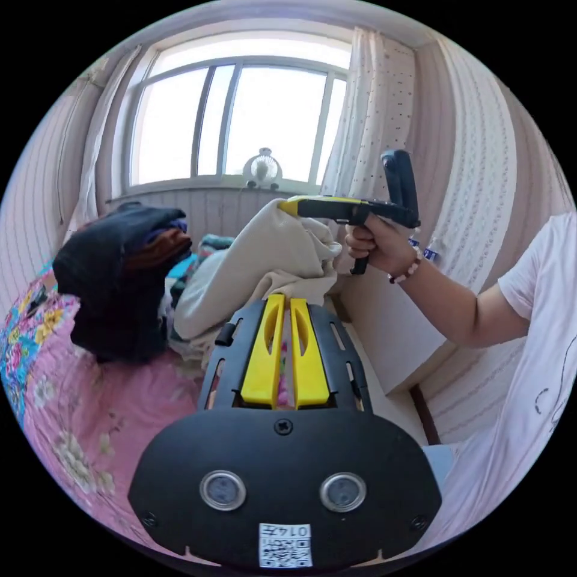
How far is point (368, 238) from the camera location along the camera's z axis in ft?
0.69
